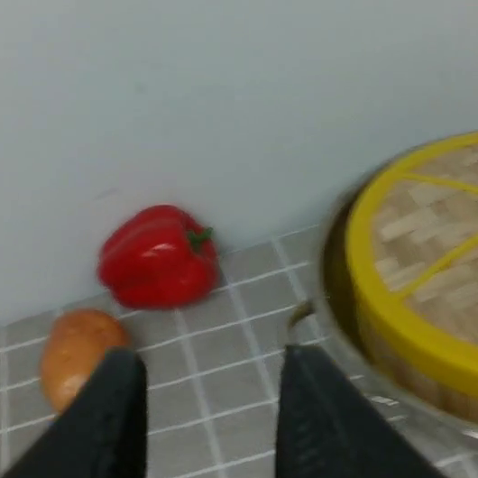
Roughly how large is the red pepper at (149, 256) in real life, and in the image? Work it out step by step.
Real span ≈ 8.8 cm
Endpoints: (99, 260), (215, 253)
Span in pixels = √((215 − 99)² + (260 − 253)²) = 116 px
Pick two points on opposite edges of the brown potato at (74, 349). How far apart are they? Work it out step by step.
Real span ≈ 6.5 cm
Endpoints: (41, 383), (108, 315)
Span in pixels = √((108 − 41)² + (383 − 315)²) = 95 px
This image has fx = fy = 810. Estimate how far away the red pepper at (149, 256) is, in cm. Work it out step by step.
Distance = focal length × real span / span in pixels = 810 × 8.8 / 116 = 61.4 cm
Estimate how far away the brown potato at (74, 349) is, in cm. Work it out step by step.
Distance = focal length × real span / span in pixels = 810 × 6.5 / 95 = 55.4 cm
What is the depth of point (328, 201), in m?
0.67
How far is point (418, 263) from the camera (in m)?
0.49
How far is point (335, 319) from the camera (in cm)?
49.8
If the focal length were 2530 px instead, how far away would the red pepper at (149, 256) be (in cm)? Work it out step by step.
Distance = focal length × real span / span in pixels = 2530 × 8.8 / 116 = 191.9 cm
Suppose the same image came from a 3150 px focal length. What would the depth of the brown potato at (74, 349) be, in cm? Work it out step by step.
Distance = focal length × real span / span in pixels = 3150 × 6.5 / 95 = 215.5 cm
